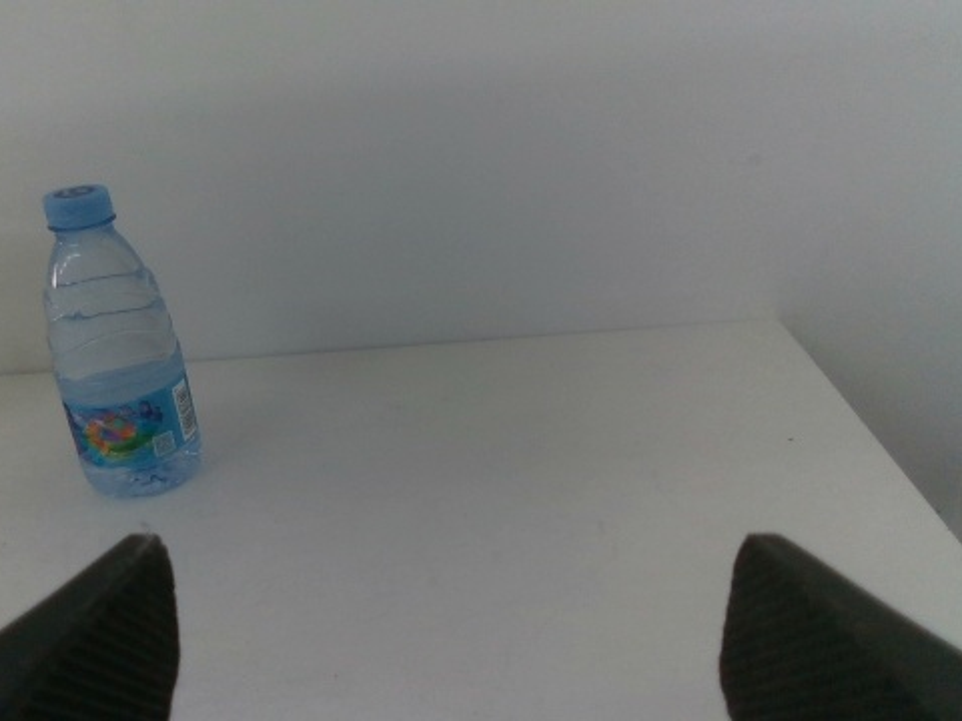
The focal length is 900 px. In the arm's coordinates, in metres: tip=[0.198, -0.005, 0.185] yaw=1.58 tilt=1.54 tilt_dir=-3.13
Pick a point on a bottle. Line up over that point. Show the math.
Bottle: at (111, 333)
Where the gripper would land: below the picture
Offset right in the picture ≈ -0.167 m
Offset up in the picture ≈ 0.344 m
Picture right, in the arm's axes = (cos(yaw), sin(yaw)) = (cos(1.58), sin(1.58)) = (-0.009, 1.000)
Picture up, in the arm's axes = (-sin(yaw), cos(yaw)) = (-1.000, -0.009)
Move = offset right * picture right + offset up * picture up = -0.167 * (-0.009, 1.000) + 0.344 * (-1.000, -0.009) = (-0.342, -0.170) m
New position = tip + move = (0.198, -0.005) + (-0.342, -0.170) = (-0.144, -0.175) m
Distance to move = sqrt((-0.342)^2 + (-0.170)^2) = 0.382 m
Lined up before moving (within 0.02 m)? 0.382 >= 0.02, so no
